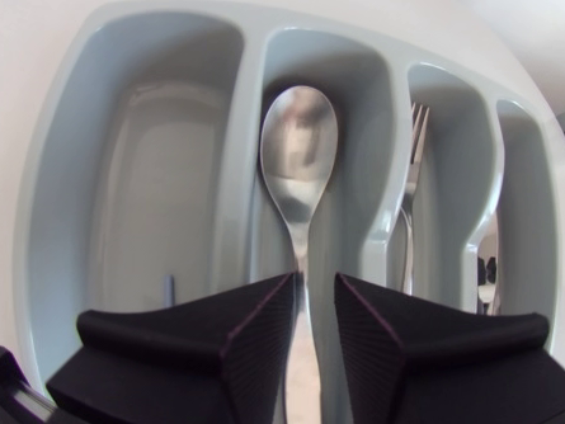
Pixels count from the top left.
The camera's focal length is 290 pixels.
Operator: Would you say the spot at pixel (497, 215) or the spoon at pixel (299, 141) is farther from the camera?
[1] the spot at pixel (497, 215)
[2] the spoon at pixel (299, 141)
Robot: 1
Operator: Would you say the spot at pixel (135, 260) or the spot at pixel (107, 36) is farther from the camera?
[1] the spot at pixel (107, 36)
[2] the spot at pixel (135, 260)
Robot: 2
Operator: Would you say the spot at pixel (111, 12) or the spot at pixel (460, 137) is farther from the camera?
[1] the spot at pixel (460, 137)
[2] the spot at pixel (111, 12)
Robot: 1
